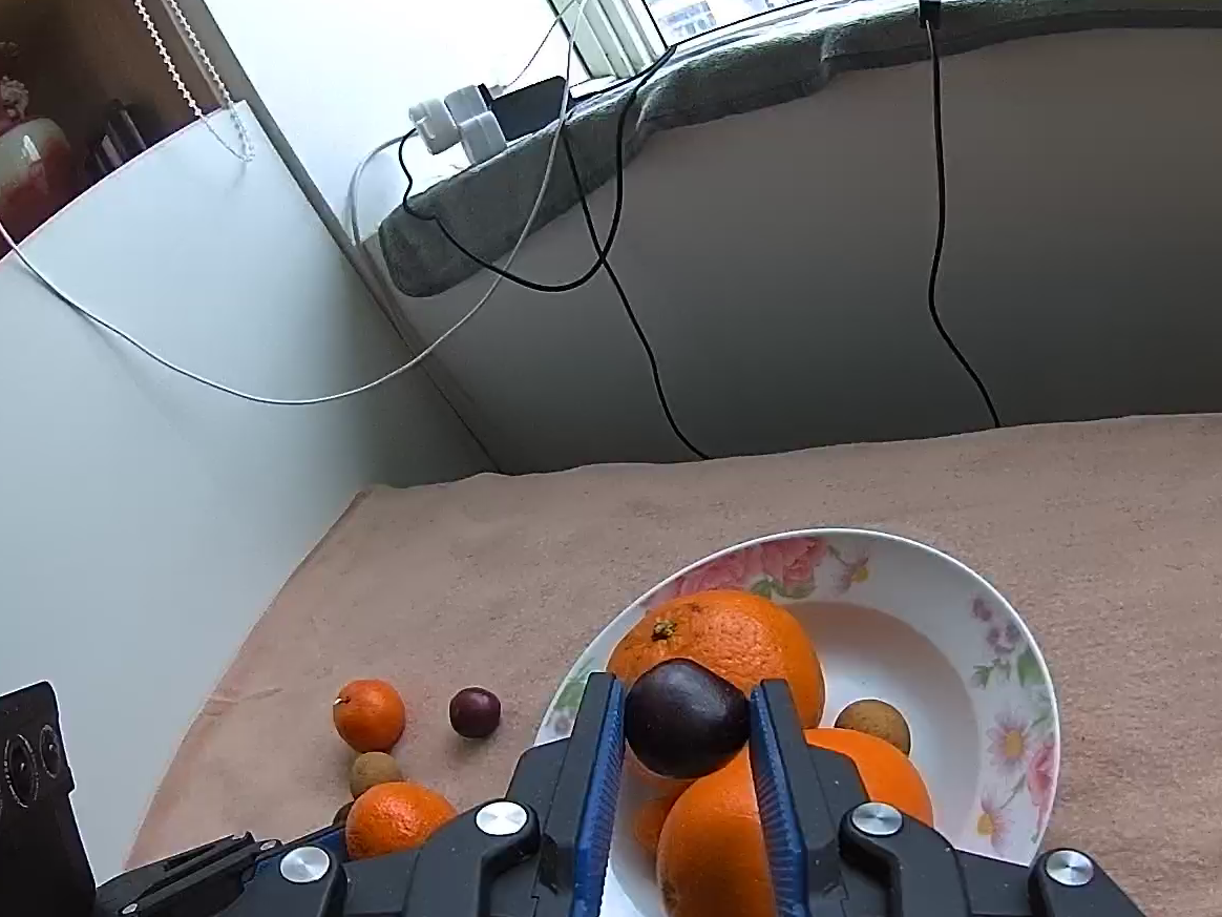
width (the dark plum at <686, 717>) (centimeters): 2.4
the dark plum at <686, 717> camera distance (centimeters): 11.9
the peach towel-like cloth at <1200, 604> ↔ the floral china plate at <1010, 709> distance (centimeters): 9.4
